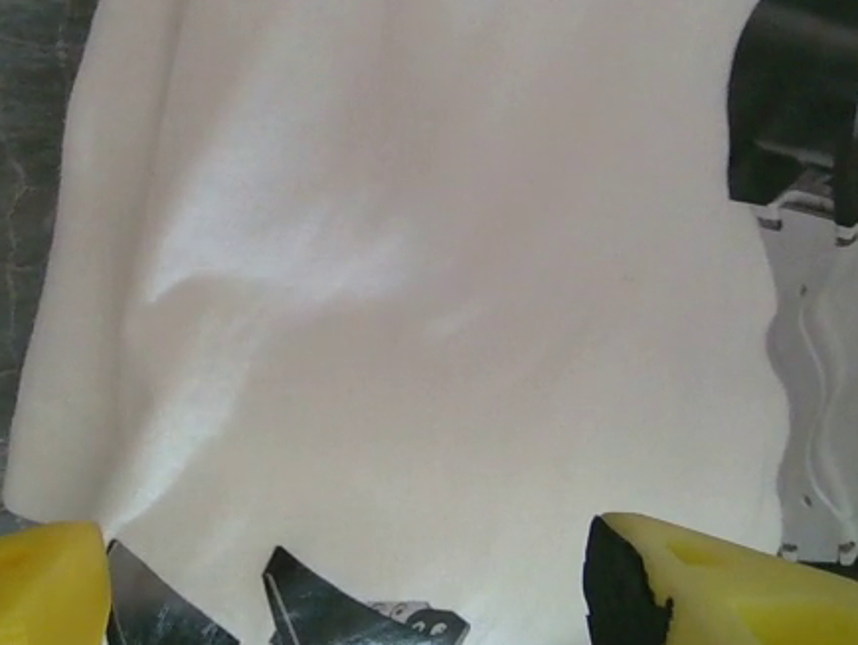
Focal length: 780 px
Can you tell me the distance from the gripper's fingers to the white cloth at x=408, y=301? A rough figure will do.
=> 9 cm.
